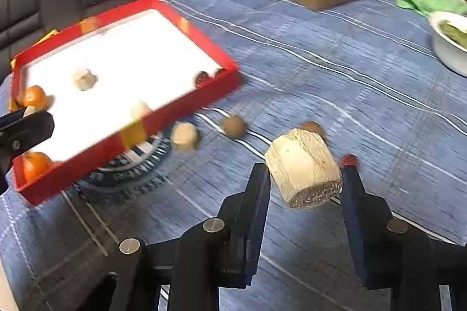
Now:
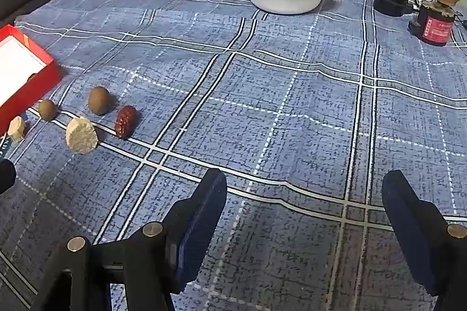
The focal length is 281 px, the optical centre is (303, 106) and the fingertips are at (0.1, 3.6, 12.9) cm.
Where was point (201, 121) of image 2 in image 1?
[418, 185]
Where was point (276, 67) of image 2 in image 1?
out of view
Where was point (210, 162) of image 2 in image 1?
[432, 230]
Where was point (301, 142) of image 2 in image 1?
out of view
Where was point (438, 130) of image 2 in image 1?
out of view
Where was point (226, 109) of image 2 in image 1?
[437, 175]
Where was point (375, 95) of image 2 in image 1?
out of view
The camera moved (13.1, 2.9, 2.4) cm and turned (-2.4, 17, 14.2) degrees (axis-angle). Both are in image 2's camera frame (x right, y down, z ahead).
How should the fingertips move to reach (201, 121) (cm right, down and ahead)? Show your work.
Same point in image 1: (418, 185)
Lens distortion: too large to triangulate
Depth by eye ≈ 22.7 cm
Right of the camera ≈ -8.6 cm
Down from the camera ≈ 1.3 cm
From the fingertips = (right, down, depth) - fingertips = (-8.6, 1.3, 22.7) - (0.1, 3.6, 12.9) = (-8.7, -2.3, 9.8) cm
Between the fingers? no
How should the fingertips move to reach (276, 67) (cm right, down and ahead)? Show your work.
Same point in image 1: out of view, so can't triangulate
Depth by eye ≈ 29.7 cm
Right of the camera = (x - centre x) × depth / focal length = (276 - 303) × 29.7 / 281 = -2.9 cm
Down from the camera = (y - centre y) × depth / focal length = (67 - 106) × 29.7 / 281 = -4.1 cm
From the fingertips = (right, down, depth) - fingertips = (-2.9, -4.1, 29.7) - (0.1, 3.6, 12.9) = (-3.0, -7.7, 16.8) cm
Between the fingers? no
